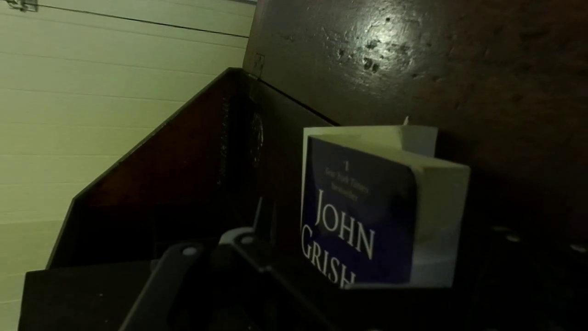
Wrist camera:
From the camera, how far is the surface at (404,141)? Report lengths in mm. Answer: about 181 mm
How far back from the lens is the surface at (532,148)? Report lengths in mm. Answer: about 143 mm
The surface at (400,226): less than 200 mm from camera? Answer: yes
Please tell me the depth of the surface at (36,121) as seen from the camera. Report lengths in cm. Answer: about 88.1 cm
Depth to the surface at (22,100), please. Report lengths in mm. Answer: about 856 mm
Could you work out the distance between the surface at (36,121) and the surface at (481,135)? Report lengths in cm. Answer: about 105.6 cm
